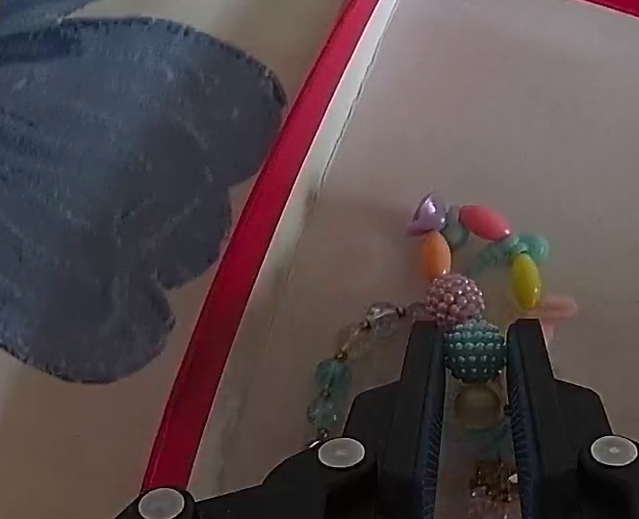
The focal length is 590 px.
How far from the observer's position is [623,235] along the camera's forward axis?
0.15 m

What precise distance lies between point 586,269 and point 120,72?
140mm

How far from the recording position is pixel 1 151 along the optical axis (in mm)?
150

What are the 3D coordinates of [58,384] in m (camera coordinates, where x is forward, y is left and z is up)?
(0.131, 0.064, -0.030)

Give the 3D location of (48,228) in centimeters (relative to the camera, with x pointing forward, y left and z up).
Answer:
(14.3, 7.1, 0.6)

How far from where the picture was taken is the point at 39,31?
0.535ft

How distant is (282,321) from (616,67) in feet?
0.43

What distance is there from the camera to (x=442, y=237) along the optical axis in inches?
5.61

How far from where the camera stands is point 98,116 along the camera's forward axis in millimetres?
153

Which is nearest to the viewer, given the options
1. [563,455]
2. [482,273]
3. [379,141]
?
[563,455]

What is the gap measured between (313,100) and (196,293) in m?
0.06

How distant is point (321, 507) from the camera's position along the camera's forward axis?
73mm

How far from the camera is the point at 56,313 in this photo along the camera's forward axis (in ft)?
0.45

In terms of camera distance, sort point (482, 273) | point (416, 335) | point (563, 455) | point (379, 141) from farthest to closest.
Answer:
1. point (379, 141)
2. point (482, 273)
3. point (416, 335)
4. point (563, 455)

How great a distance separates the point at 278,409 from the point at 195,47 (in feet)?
0.33

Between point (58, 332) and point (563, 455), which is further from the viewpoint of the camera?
point (58, 332)

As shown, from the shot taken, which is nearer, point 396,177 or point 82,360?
point 82,360

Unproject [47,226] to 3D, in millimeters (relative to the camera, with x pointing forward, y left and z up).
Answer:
(143, 71, 6)

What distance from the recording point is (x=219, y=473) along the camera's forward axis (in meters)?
0.13

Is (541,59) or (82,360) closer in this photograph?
(82,360)

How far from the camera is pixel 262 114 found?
0.520ft

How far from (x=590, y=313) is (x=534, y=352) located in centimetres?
4.9

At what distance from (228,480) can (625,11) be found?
0.18m
